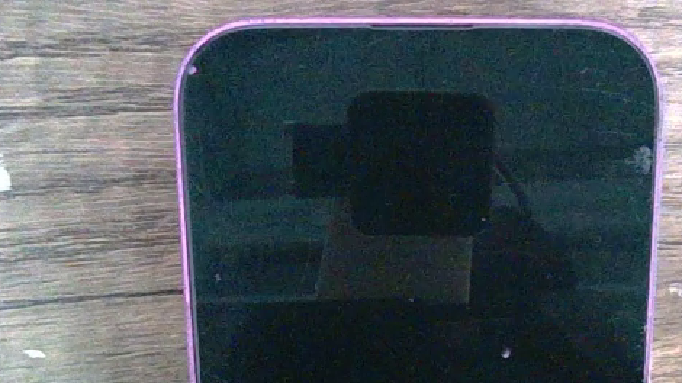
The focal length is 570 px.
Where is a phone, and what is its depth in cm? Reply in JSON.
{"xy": [418, 196], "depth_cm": 8.3}
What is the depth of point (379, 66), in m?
0.080
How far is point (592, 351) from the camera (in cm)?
8.8
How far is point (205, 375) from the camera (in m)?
0.085
